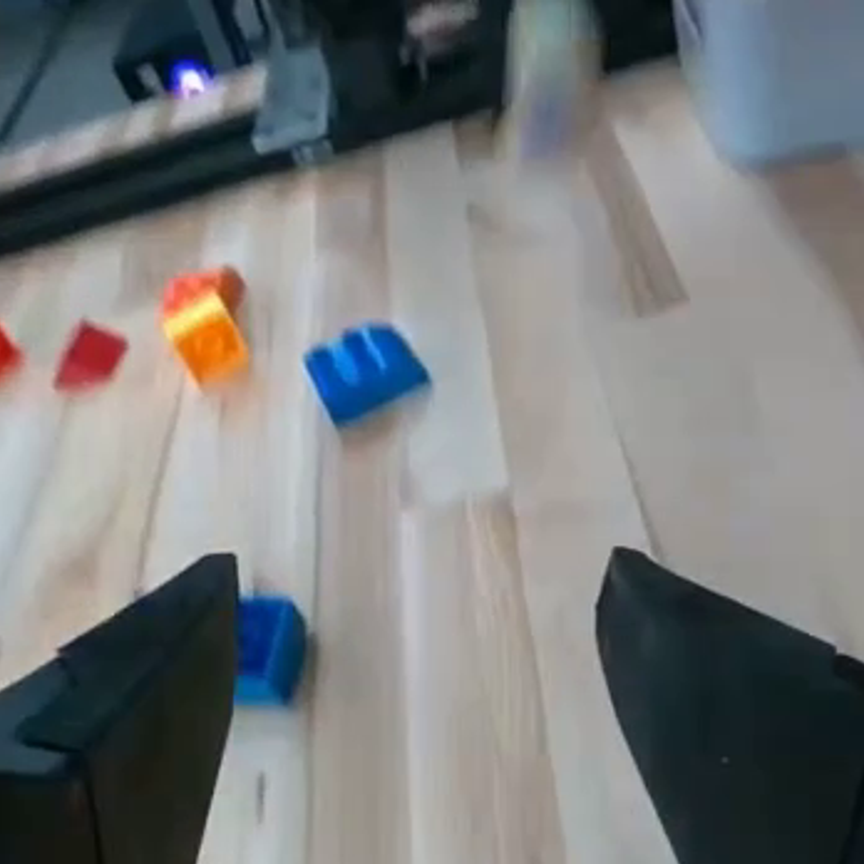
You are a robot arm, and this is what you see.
Operator: A puck slides from the orange block located at [219, 281] horizontally toward the left border of the image. Will it go over the image's central vertical line?
Robot: No
Operator: To set a cup at the far left of the pair in the image, next to which object should it go, the blue-topped block located at [363, 368] or the small yellow block located at [202, 333]?
Robot: The small yellow block
Operator: If the blue-topped block located at [363, 368] is tapped gently on its right side as the camera sees it, so it shifts a bit, are the small yellow block located at [202, 333] and the blue-topped block located at [363, 368] further apart or closer together afterwards?
Robot: Closer together
